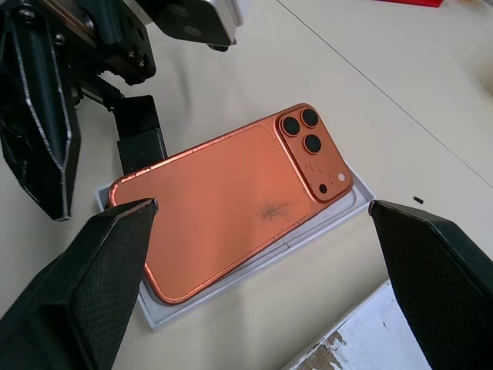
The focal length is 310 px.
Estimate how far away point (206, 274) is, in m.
0.187
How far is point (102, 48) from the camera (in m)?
0.136
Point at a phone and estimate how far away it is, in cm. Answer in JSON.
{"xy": [278, 158], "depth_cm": 22.1}
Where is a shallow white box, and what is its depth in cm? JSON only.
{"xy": [159, 314], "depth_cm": 18.0}
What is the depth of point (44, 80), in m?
0.096
